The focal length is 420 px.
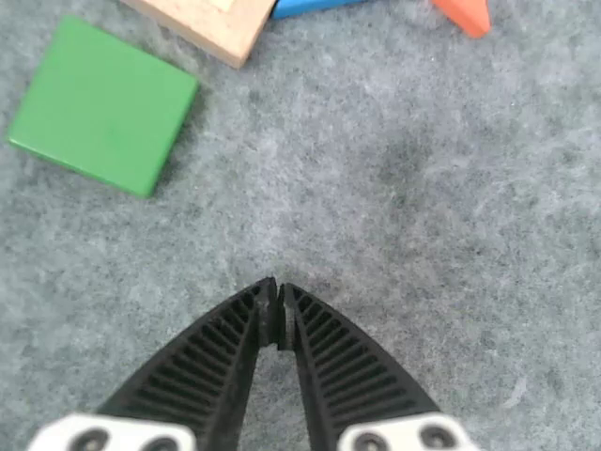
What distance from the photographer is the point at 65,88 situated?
0.105 metres

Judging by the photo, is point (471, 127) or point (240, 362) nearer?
point (240, 362)

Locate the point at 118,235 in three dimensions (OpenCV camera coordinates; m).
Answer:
(-0.053, 0.003, 0.117)

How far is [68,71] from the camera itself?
0.105m

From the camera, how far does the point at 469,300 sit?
15.3cm

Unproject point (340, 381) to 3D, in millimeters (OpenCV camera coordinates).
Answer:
(6, 33, 89)

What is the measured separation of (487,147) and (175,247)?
11.3 cm

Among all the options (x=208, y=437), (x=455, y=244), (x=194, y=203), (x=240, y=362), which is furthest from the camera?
(x=455, y=244)

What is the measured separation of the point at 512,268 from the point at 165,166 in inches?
4.98

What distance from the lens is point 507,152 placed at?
156 millimetres

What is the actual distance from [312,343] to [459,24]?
0.117 meters

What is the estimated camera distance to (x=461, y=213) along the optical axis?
151 millimetres

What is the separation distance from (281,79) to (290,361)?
0.288 ft

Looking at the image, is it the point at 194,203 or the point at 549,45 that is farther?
the point at 549,45

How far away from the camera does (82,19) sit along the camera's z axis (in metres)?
0.113

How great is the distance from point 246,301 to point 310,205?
0.037m

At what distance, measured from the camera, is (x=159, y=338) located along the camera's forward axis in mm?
121

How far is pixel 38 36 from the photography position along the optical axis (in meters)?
0.110

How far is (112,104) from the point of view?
0.354 ft

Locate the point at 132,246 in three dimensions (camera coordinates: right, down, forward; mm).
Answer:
(-50, 6, 118)

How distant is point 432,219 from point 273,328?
0.068 meters

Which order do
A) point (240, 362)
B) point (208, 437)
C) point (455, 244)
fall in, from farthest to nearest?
point (455, 244) → point (240, 362) → point (208, 437)

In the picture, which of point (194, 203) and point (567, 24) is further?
point (567, 24)
